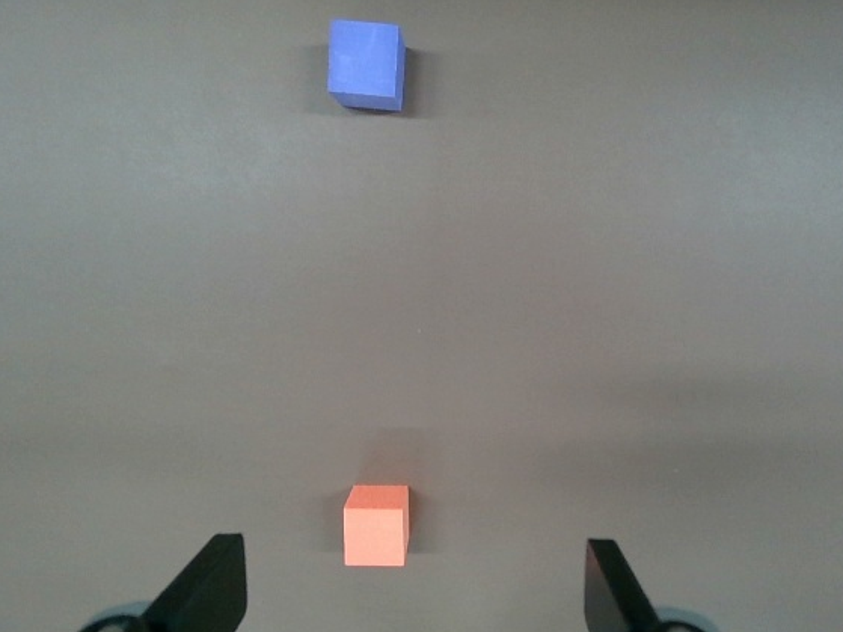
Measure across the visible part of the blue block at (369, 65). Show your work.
Actual size ≈ 6.3 cm
Edge pixels: (330, 63), (403, 67)
Apparent size = √((403 − 330)² + (67 − 63)²) = 73 px
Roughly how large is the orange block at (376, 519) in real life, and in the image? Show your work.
Actual size ≈ 7.9 cm
Edge pixels: (376, 486), (376, 564)
Apparent size = 564 − 486 = 78 px
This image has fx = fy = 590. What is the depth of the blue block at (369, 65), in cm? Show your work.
Distance from the camera = focal length × actual size / apparent size = 590 × 6.3 / 73 = 50.9 cm
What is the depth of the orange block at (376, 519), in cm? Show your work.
Distance from the camera = focal length × actual size / apparent size = 590 × 7.9 / 78 = 59.8 cm
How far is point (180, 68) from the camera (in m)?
0.56
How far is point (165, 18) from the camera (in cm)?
55.0
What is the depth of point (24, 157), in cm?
57.2
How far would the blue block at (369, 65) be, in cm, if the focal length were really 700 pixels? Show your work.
Distance from the camera = focal length × actual size / apparent size = 700 × 6.3 / 73 = 60.4 cm
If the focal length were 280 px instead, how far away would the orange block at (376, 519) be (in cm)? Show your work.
Distance from the camera = focal length × actual size / apparent size = 280 × 7.9 / 78 = 28.4 cm
